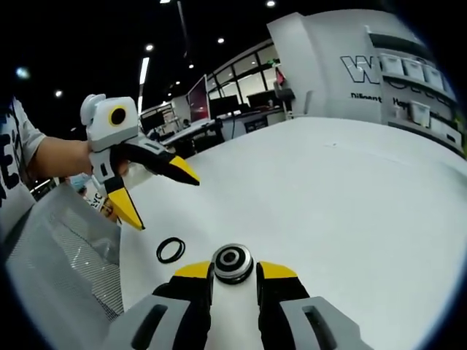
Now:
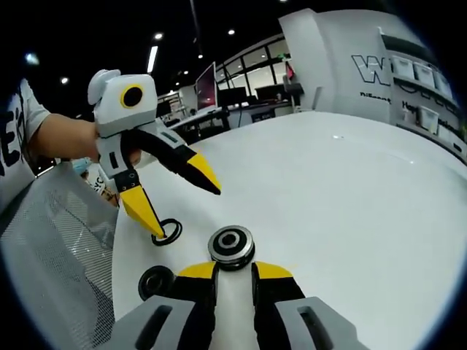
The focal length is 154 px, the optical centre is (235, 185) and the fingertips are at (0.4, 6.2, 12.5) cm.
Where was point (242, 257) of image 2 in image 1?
[242, 272]
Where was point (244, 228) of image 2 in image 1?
[242, 246]
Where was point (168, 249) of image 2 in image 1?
[174, 265]
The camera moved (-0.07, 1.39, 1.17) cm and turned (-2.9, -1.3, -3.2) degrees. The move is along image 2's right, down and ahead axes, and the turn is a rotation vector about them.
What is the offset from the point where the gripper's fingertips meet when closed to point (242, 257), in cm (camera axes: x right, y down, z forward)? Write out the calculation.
In image 1: (242, 272)
Lens distortion: too large to triangulate
Depth ≈ 11.9 cm
Right of the camera ≈ 0.6 cm
Down from the camera ≈ 6.0 cm
Offset = (right, down, depth) - fingertips = (0.6, 6.0, 11.9) - (0.4, 6.2, 12.5) = (0.2, -0.2, -0.6) cm
Would the fingertips close on that exact spot? yes
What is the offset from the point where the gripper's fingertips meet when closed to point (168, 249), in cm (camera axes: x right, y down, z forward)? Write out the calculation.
In image 1: (174, 265)
Lens distortion: too large to triangulate
Depth ≈ 15.9 cm
Right of the camera ≈ -7.8 cm
Down from the camera ≈ 7.4 cm
Offset = (right, down, depth) - fingertips = (-7.8, 7.4, 15.9) - (0.4, 6.2, 12.5) = (-8.2, 1.2, 3.4) cm
Would the fingertips close on that exact spot? no
